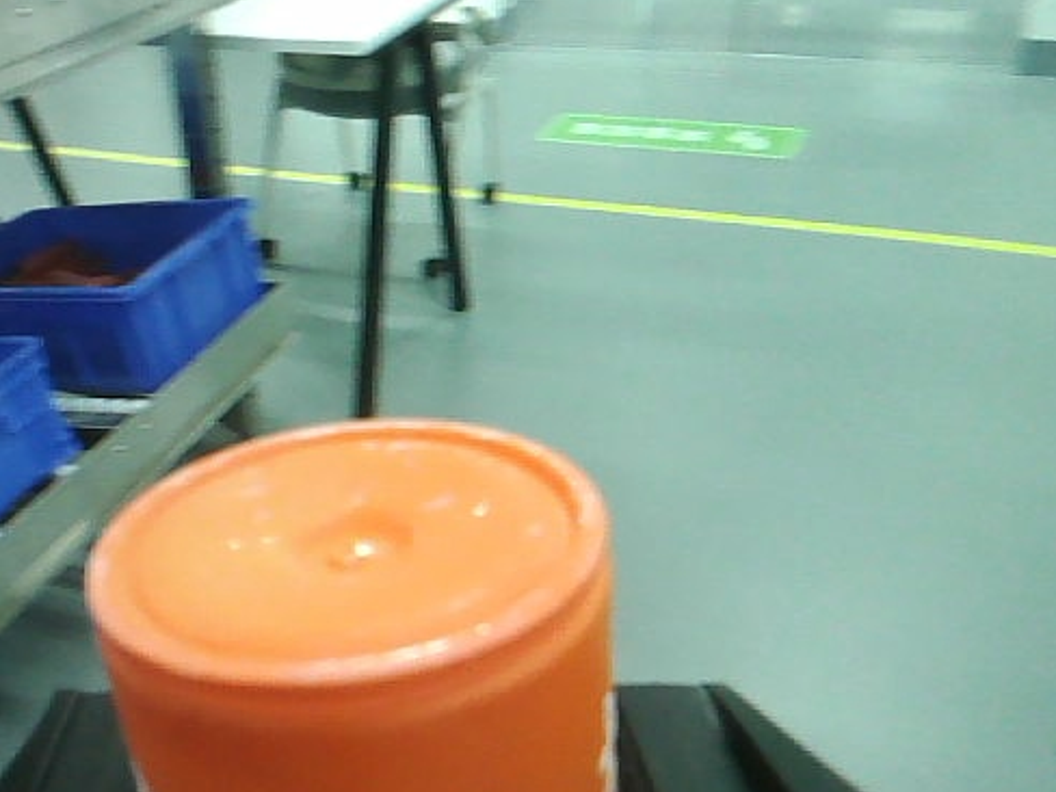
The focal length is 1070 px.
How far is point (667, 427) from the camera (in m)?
2.09
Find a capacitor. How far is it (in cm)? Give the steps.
Pixel: (353, 611)
Edges: (121, 723), (616, 719)
Span in the image = √((616 - 121)² + (723 - 719)²) = 495 px
Actual span ≈ 4.2 cm
Depth = focal length × actual span / span in the image = 1070 × 4.2 / 495 = 9.1 cm
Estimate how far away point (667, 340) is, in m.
2.36
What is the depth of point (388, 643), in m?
0.08
